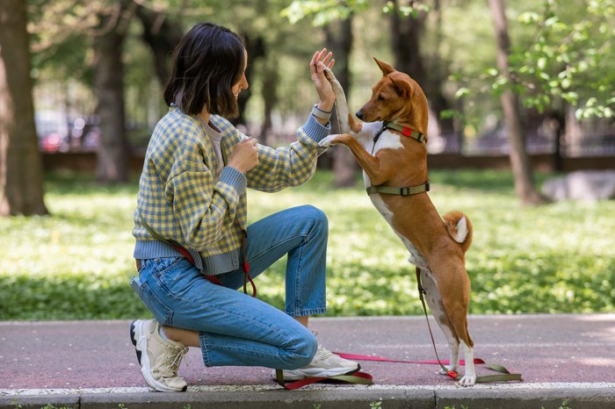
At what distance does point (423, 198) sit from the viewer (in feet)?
14.1

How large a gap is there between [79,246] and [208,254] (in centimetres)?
747

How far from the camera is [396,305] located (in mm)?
7617

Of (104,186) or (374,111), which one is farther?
(104,186)

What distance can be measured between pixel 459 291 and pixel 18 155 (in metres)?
11.2

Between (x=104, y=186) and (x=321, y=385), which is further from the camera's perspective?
(x=104, y=186)

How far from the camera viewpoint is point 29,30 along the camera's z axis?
16.6 m

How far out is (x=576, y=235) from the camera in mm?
12516

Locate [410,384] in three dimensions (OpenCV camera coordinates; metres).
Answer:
(0.56, 0.98, 4.48)

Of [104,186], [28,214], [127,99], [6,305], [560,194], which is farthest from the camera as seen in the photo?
[127,99]

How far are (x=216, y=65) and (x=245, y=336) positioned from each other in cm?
133

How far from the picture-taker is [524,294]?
823cm

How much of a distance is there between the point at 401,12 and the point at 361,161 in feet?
12.4

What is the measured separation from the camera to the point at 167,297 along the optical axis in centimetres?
404

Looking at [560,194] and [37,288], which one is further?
[560,194]

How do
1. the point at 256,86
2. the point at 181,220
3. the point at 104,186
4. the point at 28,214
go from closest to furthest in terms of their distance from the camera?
the point at 181,220, the point at 28,214, the point at 104,186, the point at 256,86

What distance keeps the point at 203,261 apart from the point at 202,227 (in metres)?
0.35

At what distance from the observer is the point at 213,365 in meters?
4.12

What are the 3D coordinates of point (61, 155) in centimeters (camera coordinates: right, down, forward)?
(-828, -164, 2773)

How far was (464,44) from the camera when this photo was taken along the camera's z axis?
116 ft

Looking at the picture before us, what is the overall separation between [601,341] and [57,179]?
21.9 m

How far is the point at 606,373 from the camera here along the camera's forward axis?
475 cm

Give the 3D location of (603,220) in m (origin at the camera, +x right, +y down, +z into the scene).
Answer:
(5.17, 0.28, 14.39)
